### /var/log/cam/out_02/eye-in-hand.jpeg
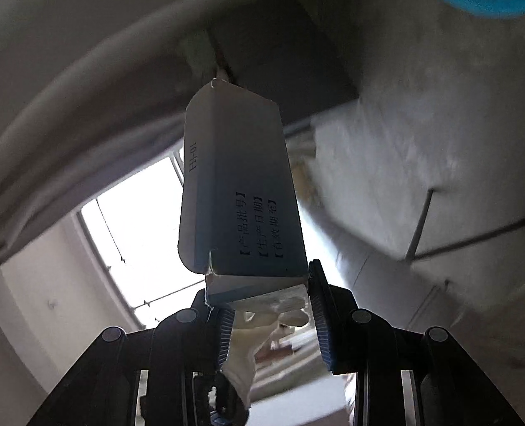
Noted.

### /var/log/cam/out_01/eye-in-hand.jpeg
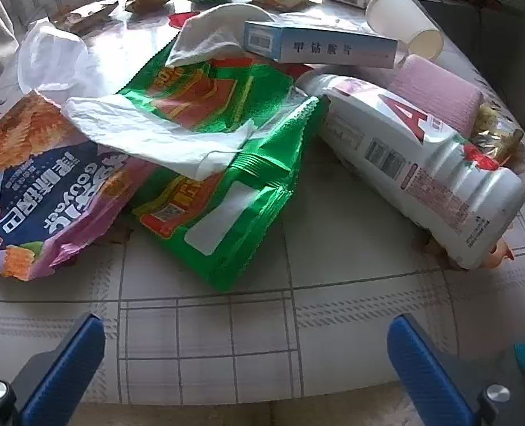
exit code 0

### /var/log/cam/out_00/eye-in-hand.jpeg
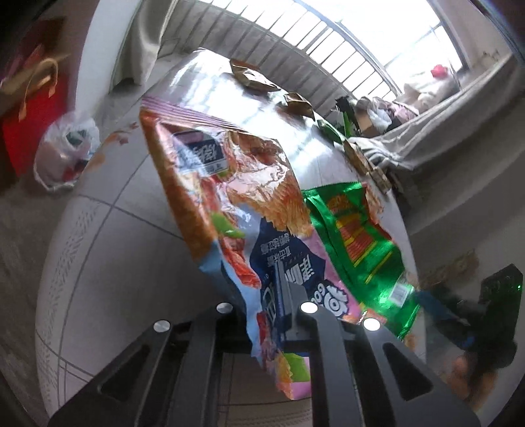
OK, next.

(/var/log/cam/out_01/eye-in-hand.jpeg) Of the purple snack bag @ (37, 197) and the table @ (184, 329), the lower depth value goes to the table.
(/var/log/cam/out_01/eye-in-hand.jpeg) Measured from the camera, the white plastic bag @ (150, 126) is 0.255m away.
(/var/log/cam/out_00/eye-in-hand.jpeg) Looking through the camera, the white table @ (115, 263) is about 0.092m away.
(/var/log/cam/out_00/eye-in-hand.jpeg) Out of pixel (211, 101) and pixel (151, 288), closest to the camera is pixel (151, 288).
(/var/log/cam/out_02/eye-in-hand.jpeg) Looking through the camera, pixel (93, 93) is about 1.008m away.
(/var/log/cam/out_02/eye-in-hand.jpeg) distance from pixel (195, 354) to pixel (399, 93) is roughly 0.802m
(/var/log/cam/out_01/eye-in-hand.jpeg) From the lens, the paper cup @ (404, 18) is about 0.339m away.
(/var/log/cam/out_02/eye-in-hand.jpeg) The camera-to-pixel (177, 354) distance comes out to 0.062m.
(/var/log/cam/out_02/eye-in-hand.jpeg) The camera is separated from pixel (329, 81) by 0.837m.
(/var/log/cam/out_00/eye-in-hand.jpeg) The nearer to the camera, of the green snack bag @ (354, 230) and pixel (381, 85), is the green snack bag @ (354, 230).
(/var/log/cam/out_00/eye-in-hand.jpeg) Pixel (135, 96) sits 0.812m from the camera.
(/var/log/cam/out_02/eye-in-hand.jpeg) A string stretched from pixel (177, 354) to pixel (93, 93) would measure 1.427m.
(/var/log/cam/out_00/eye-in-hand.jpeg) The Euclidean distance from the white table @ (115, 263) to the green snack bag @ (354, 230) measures 0.258m.
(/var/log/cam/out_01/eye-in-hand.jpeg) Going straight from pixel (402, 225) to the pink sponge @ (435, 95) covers 0.137m.
